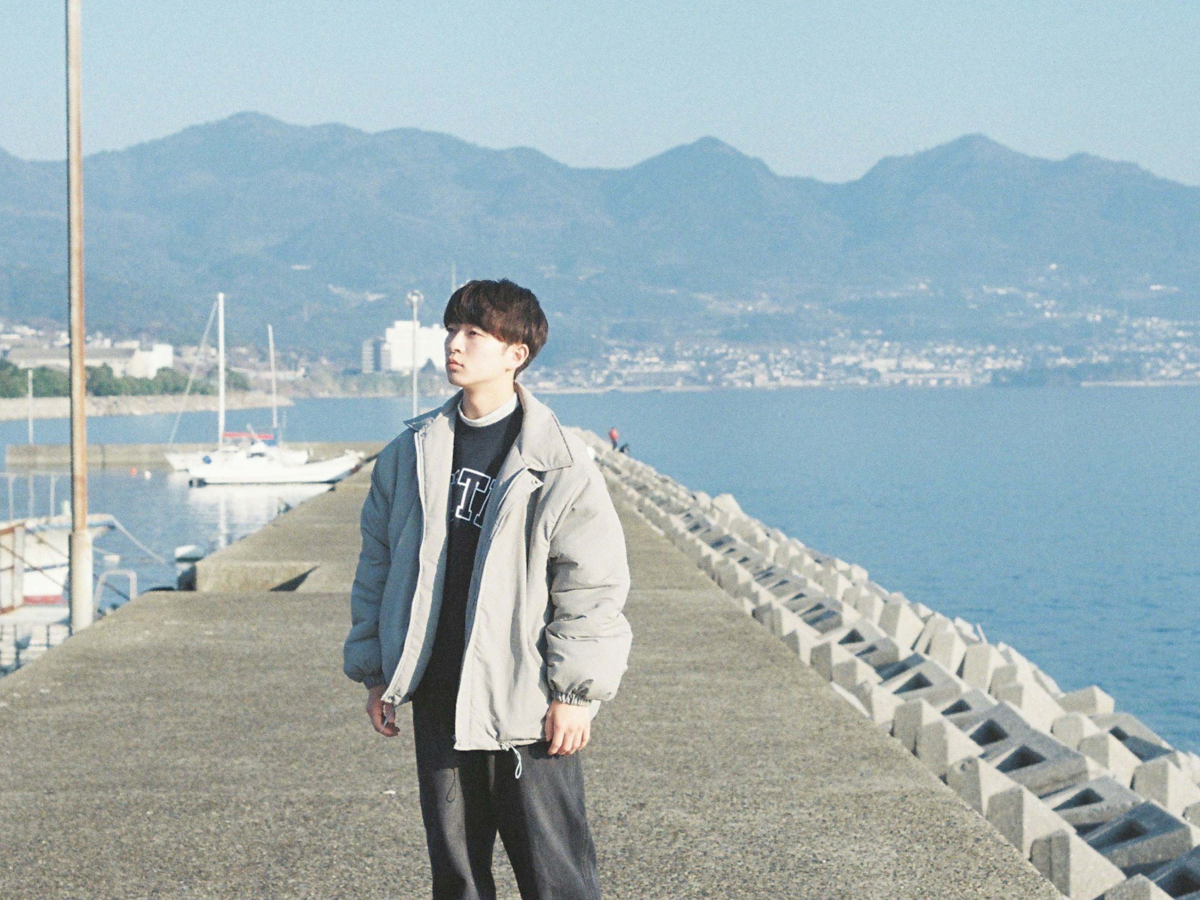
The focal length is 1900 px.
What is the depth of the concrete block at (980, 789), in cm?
634.0
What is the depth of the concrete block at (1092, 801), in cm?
712.5
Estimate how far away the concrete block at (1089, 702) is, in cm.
1242.2
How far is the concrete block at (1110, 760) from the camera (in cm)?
898.4
